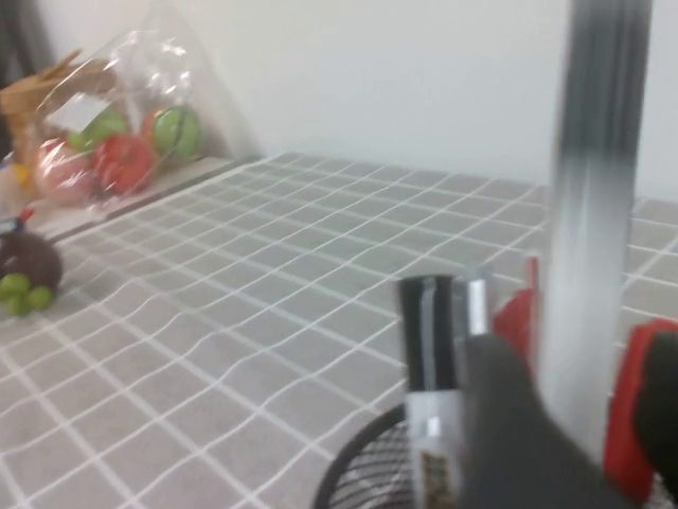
Quick one: depth of the surface at (x=318, y=330)? A rough figure will do. Don't use digits.
Four hundred sixty millimetres.
Quick one: depth of the surface at (x=335, y=193)? A rough figure will do. Don't use digits.
Seven hundred thirty-two millimetres.
Quick one: depth of the surface at (x=145, y=435)? A rough figure will do. Don't use digits.
Three hundred seventy-nine millimetres.
